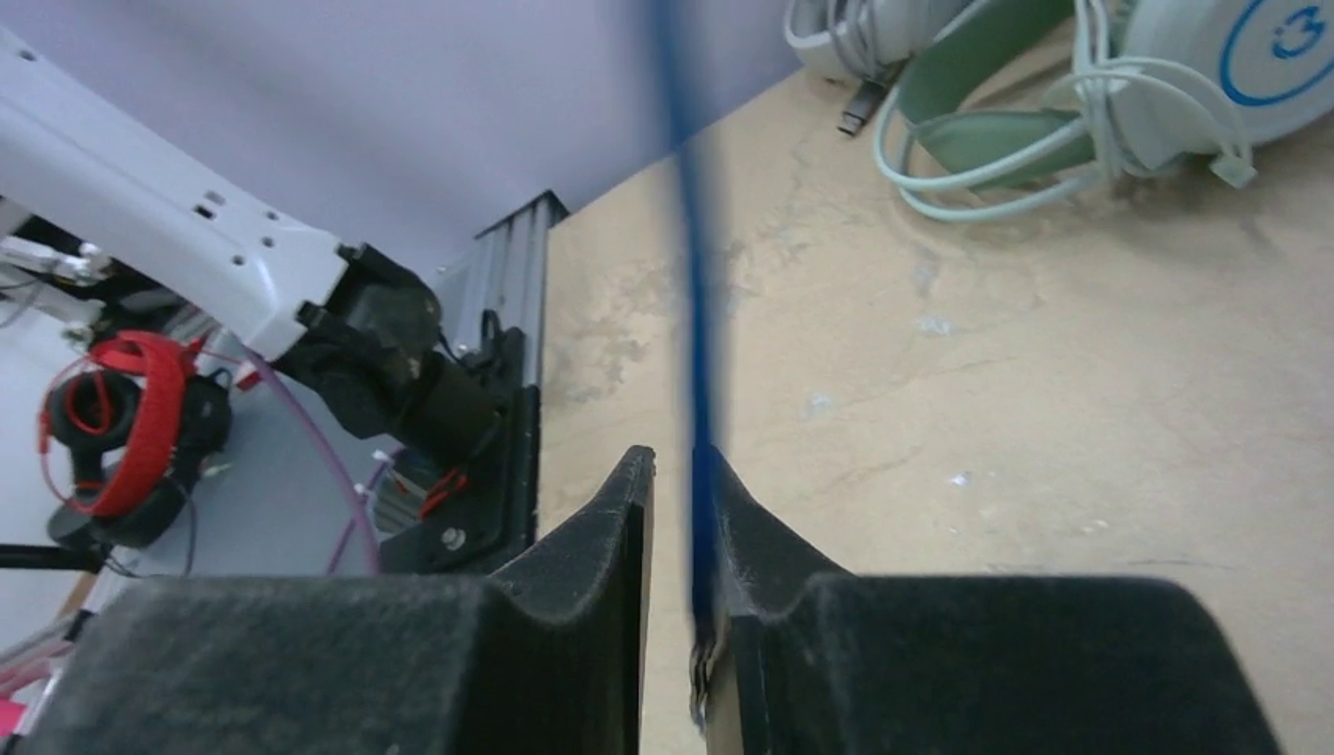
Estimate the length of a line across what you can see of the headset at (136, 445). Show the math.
Actual span ≈ 21.9 cm
Edge pixels: (136, 332), (136, 548)
Span in the image = 548 - 332 = 216 px
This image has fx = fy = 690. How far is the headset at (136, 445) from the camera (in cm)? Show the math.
Distance from the camera = focal length * actual span / span in the image = 690 * 21.9 / 216 = 70.0 cm
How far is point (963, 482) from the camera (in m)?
0.282
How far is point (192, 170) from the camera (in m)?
0.339
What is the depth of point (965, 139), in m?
0.341
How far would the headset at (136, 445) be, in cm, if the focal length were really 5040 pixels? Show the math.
Distance from the camera = focal length * actual span / span in the image = 5040 * 21.9 / 216 = 511.0 cm
